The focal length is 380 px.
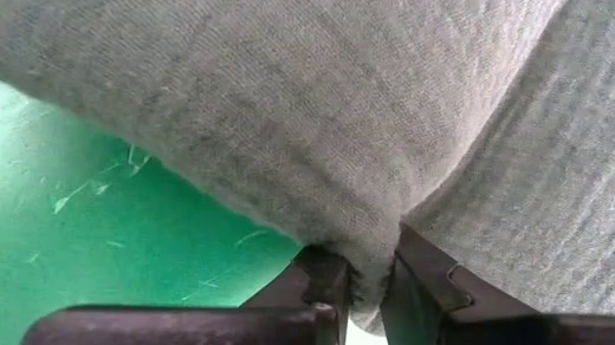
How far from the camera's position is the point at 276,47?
0.08 metres

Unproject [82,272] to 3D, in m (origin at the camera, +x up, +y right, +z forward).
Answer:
(-0.022, -0.050, 0.086)

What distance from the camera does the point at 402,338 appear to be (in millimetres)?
77

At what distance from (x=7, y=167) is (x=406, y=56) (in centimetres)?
8.8

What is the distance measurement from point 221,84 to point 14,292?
0.203ft

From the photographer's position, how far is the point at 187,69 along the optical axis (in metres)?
0.07

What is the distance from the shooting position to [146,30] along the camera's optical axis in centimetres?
7.1

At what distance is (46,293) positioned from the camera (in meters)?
0.08

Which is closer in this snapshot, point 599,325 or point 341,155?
point 599,325

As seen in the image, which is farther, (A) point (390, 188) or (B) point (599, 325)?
(A) point (390, 188)

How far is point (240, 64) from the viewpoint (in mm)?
75

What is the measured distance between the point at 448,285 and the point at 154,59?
0.07 meters

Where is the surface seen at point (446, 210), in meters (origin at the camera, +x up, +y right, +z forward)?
(-0.013, 0.047, 0.127)

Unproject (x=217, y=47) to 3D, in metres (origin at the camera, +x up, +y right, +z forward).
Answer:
(0.024, -0.018, 0.074)

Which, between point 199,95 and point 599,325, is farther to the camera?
point 199,95

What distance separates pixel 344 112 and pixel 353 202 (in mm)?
20

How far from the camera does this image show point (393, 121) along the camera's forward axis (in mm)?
89

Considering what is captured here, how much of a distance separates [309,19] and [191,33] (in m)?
0.02

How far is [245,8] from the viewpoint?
0.07m

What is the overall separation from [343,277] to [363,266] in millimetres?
13

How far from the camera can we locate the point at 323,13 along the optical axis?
80mm
